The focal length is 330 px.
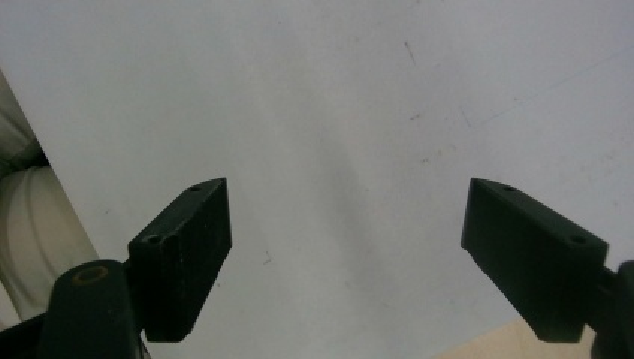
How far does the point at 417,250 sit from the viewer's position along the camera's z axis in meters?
0.197

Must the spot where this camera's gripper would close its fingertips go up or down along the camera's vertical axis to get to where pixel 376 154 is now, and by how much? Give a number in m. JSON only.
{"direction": "up", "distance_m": 0.021}

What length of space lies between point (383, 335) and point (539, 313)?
5.65 inches

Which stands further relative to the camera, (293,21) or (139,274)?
(293,21)

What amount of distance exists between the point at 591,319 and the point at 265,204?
160 millimetres

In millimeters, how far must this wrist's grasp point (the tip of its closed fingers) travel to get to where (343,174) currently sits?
86

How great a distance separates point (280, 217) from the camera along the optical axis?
0.200m

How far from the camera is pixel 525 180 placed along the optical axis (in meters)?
0.193

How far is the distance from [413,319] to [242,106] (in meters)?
0.167

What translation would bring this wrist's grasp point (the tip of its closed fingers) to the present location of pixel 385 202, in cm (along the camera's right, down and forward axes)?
(3.3, 0.8, 8.4)

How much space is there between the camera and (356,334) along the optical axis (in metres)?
0.201

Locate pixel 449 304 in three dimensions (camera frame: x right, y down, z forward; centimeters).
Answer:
(8.1, 7.7, 19.8)

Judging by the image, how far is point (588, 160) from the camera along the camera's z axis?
0.190 m

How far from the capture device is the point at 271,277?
20.2 centimetres

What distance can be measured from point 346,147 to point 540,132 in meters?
0.115

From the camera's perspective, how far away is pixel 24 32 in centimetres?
20.2

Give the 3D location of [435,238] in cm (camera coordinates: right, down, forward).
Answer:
(7.2, 3.6, 19.6)

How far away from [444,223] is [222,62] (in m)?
0.167

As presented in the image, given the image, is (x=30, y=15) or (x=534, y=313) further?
(x=30, y=15)

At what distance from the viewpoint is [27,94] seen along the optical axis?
20.4 cm

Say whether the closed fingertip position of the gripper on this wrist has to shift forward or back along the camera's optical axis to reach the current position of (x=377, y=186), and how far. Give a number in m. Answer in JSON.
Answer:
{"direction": "forward", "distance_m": 0.084}

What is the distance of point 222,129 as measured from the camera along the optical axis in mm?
199

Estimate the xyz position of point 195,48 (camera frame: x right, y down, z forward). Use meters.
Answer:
(-0.074, -0.080, 0.198)

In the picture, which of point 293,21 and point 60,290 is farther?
point 293,21

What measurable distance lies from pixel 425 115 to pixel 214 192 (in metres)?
0.146
